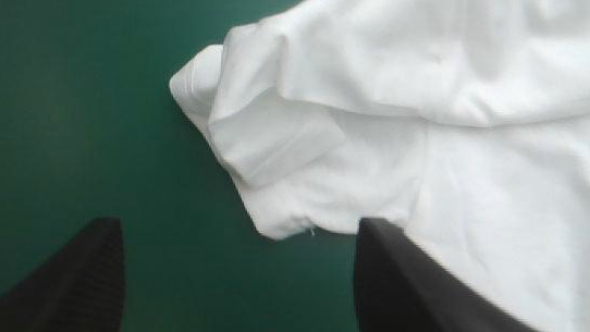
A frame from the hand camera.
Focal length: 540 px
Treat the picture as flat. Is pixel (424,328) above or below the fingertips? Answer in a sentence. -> In the picture, pixel (424,328) is below the fingertips.
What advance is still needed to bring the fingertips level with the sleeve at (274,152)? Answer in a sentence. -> In the pointing direction, the distance still to close between the jaws and the sleeve at (274,152) is 0.123m.
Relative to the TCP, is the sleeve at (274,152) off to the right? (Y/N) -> Y
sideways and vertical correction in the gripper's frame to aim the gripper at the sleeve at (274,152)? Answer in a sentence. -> To center the sleeve at (274,152) on the tool axis, the gripper moves 0.017m to the right and 0.032m down.
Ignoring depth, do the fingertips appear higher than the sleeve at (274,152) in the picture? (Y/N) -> N.
